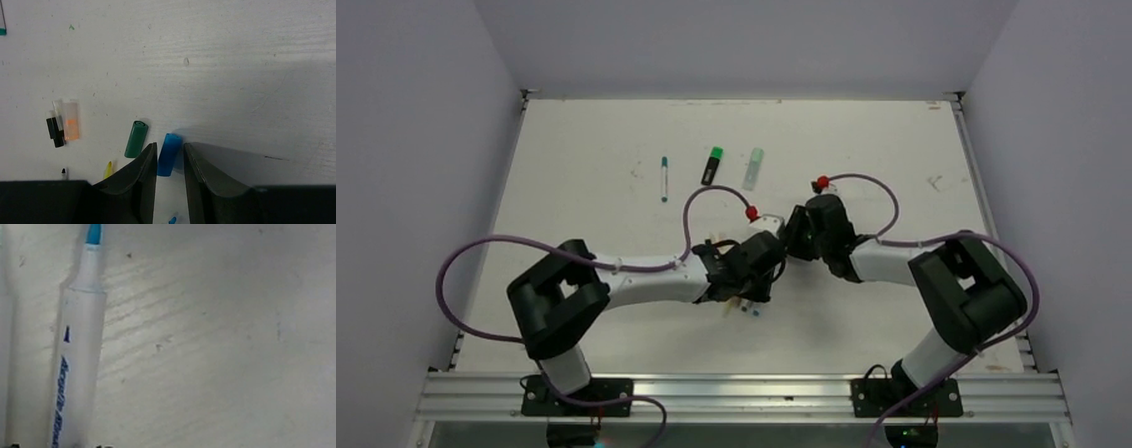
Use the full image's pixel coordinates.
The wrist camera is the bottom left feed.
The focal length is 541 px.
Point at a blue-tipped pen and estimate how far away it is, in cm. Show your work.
Pixel: (69, 378)
Opposite edges: (53, 396), (95, 401)
Size in pixels = sqrt((95 - 53)^2 + (401 - 396)^2) = 42 px
Actual size: about 1.3 cm
Depth = focal length * actual size / size in pixels = 541 * 1.3 / 42 = 16.7 cm
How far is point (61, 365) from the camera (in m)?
0.163
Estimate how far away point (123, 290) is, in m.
0.165
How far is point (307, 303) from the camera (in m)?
0.180
